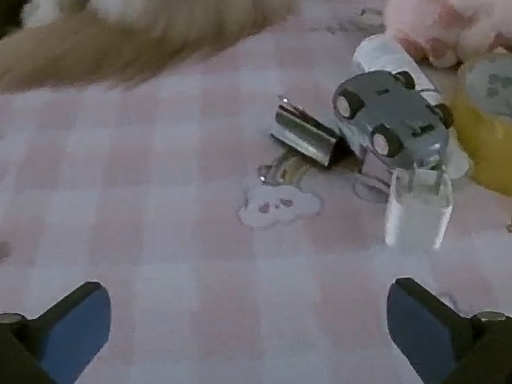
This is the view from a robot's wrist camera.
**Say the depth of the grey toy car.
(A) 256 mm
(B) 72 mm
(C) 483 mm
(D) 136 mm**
A

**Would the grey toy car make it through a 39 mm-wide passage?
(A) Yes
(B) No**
B

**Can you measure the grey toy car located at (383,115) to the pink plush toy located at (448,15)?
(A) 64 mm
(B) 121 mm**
B

